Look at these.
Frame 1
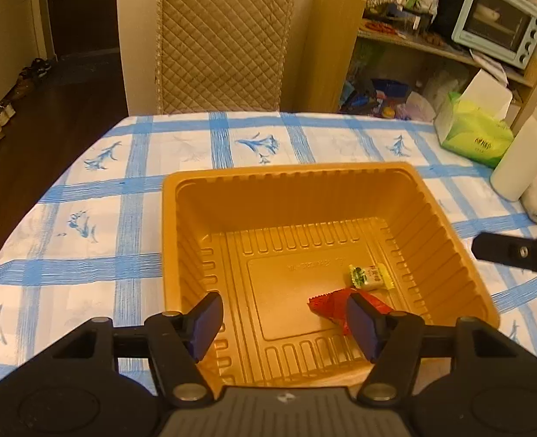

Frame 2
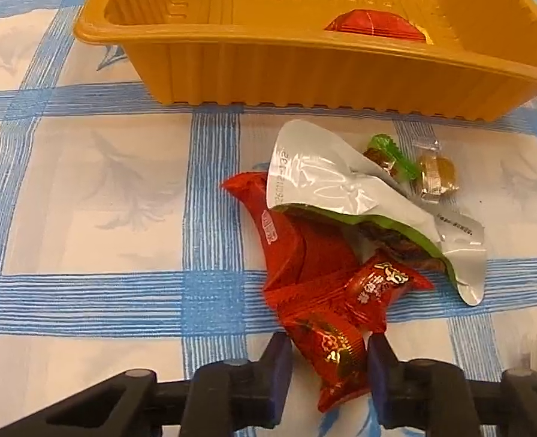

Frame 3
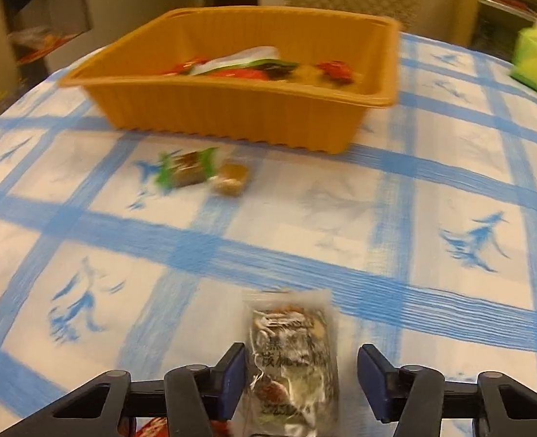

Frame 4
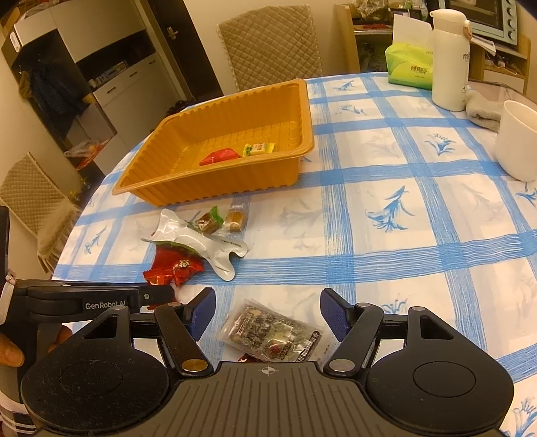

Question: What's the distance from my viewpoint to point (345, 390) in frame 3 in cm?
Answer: 15.2 centimetres

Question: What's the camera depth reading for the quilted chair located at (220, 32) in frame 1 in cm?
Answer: 89.7 centimetres

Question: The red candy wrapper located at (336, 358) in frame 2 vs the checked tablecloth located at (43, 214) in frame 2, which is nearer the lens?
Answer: The red candy wrapper

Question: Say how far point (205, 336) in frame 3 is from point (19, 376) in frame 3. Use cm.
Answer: 11.9 centimetres

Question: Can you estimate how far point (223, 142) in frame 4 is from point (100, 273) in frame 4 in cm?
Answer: 29.4 centimetres

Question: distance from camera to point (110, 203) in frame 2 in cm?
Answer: 20.2 centimetres

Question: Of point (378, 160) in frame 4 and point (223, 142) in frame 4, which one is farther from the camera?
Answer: Point (223, 142) in frame 4

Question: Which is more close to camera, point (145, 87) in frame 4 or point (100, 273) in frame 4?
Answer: Point (100, 273) in frame 4

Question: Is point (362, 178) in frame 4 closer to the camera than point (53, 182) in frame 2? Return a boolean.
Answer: False

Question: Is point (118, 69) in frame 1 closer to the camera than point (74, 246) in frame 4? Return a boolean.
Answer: False

